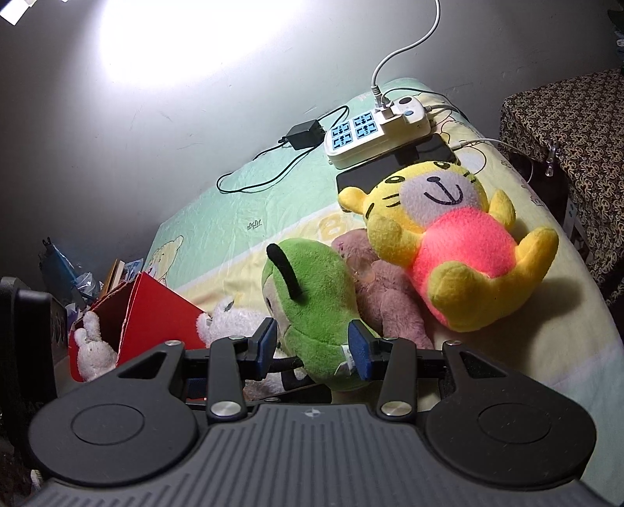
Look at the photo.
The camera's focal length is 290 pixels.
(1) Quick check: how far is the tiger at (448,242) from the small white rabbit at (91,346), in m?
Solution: About 0.498 meters, straight-line.
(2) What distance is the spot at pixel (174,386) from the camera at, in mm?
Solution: 66 millimeters or so.
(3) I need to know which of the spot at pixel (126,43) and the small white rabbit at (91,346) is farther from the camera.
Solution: The spot at pixel (126,43) is more distant.
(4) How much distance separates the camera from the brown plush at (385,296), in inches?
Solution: Approximately 9.4 inches.
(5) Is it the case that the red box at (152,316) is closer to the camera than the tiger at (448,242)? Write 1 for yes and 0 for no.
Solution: 0
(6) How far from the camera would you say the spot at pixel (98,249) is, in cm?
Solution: Roughly 81.2 centimeters from the viewpoint.
